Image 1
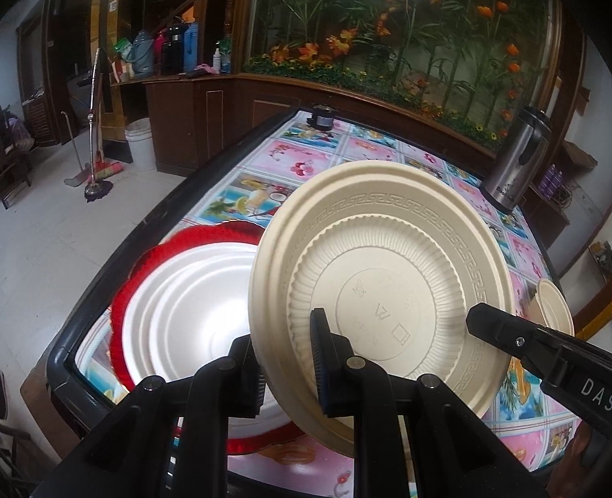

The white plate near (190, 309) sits 0.178 meters from the camera.
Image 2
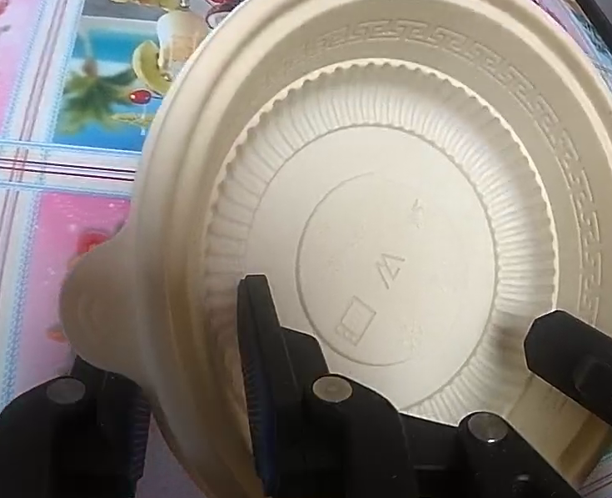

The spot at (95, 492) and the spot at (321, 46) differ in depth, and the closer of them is the spot at (95, 492).
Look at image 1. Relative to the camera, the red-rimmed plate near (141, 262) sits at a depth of 0.184 meters.
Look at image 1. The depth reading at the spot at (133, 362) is 0.118 meters.
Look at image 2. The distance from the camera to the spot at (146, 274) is 0.086 meters.
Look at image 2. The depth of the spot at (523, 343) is 0.143 meters.
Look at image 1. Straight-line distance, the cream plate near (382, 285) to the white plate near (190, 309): 0.145 meters.
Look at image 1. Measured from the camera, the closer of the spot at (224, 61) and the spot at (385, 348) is the spot at (385, 348).
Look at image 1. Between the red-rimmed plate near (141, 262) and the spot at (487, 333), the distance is 0.262 meters.
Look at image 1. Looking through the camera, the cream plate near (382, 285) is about 0.145 meters away.
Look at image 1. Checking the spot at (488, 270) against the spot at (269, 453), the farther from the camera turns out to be the spot at (269, 453).
